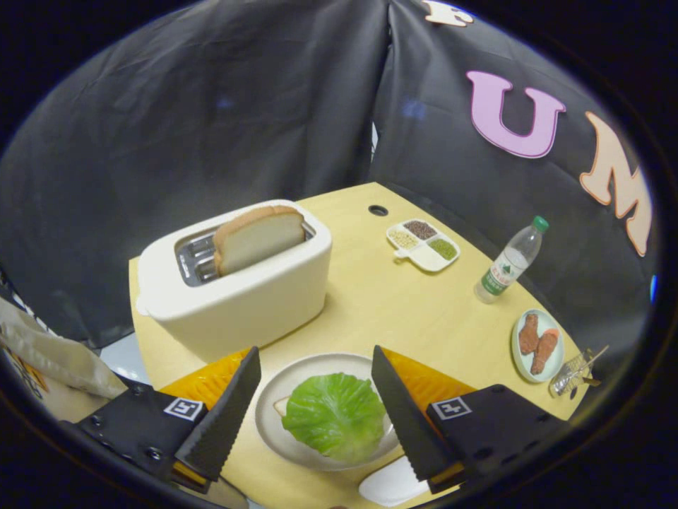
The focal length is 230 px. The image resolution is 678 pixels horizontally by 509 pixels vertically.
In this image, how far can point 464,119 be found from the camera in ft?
1.617

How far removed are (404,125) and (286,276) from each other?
73.9 centimetres

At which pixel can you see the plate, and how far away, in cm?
[270,418], 20.4 cm

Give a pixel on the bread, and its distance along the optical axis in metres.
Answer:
[259, 238], 0.195 metres

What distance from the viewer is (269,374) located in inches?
10.57

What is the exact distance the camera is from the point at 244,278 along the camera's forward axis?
0.625ft

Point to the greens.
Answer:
[335, 416]

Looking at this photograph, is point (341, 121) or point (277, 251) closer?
point (277, 251)

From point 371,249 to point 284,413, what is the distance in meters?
0.385

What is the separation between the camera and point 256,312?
0.224m

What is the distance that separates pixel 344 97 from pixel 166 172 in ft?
2.039

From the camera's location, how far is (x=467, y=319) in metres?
0.381

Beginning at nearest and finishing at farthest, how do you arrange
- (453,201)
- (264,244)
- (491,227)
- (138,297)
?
(264,244) → (138,297) → (491,227) → (453,201)

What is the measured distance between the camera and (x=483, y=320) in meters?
0.379

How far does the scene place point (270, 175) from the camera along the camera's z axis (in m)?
0.707

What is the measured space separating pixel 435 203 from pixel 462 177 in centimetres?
14.8

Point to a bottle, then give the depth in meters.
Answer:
(512, 261), 0.331 meters

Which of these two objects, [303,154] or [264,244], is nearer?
[264,244]

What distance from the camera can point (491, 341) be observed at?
0.342 m

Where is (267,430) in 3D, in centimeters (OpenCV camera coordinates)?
(-8.3, 24.5, 19.0)

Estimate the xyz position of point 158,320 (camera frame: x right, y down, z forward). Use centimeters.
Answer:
(-15.2, 6.3, 14.5)

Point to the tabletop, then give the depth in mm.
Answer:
[375, 303], 387 mm
